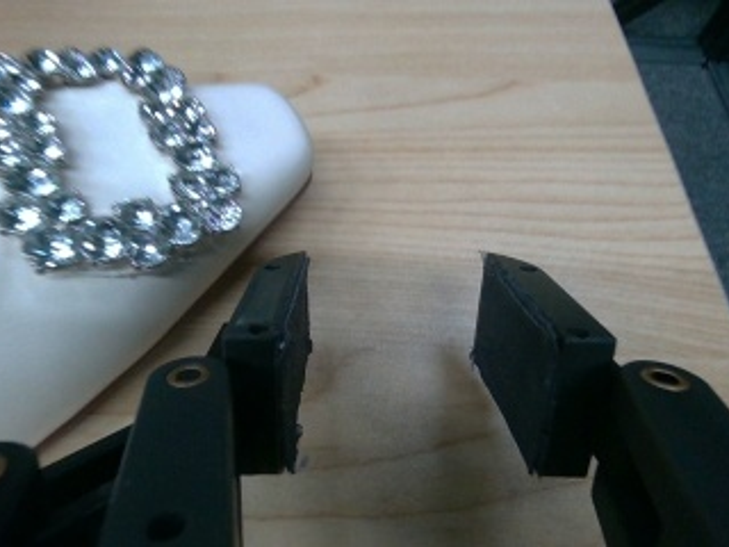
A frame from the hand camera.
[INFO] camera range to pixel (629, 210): 14.3 cm.
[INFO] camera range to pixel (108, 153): 10.1 cm.
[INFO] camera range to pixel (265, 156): 12.0 cm.
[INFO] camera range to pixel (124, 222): 9.5 cm.
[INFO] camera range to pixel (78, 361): 9.7 cm.
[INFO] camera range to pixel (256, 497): 10.2 cm.
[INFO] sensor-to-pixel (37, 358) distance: 9.1 cm.
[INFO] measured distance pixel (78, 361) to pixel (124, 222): 3.0 cm.
